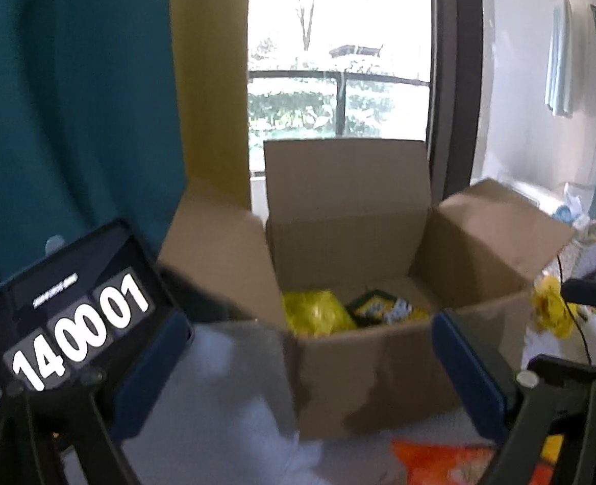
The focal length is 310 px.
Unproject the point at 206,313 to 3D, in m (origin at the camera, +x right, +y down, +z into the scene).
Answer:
(-0.128, 0.100, 0.420)

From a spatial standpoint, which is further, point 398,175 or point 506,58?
point 506,58

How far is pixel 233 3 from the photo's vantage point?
24.4cm

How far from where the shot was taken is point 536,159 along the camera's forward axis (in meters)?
1.703

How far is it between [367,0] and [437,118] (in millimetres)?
1611

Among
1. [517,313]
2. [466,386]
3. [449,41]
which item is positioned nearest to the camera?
[466,386]

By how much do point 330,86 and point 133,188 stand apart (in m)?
1.675

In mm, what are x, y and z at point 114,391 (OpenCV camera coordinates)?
(-48, 39, 65)

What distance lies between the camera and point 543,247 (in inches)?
11.78

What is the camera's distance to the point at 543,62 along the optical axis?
1295 millimetres

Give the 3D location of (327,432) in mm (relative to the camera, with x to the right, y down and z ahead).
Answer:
(26, 169, 242)

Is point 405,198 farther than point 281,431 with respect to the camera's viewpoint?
Yes

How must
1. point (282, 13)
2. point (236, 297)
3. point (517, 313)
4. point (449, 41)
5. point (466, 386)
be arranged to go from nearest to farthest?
point (466, 386), point (236, 297), point (517, 313), point (449, 41), point (282, 13)

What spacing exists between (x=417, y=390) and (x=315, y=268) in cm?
26.0

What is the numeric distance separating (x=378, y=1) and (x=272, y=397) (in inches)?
81.67

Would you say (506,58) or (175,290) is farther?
(506,58)

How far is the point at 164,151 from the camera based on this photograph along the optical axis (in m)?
0.299

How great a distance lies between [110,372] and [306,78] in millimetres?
1858

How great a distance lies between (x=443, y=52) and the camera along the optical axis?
0.400m

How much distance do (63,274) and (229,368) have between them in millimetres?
221

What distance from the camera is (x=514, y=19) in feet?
4.310

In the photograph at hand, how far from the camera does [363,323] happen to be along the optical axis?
1.284ft

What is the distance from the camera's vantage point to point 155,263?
359 mm
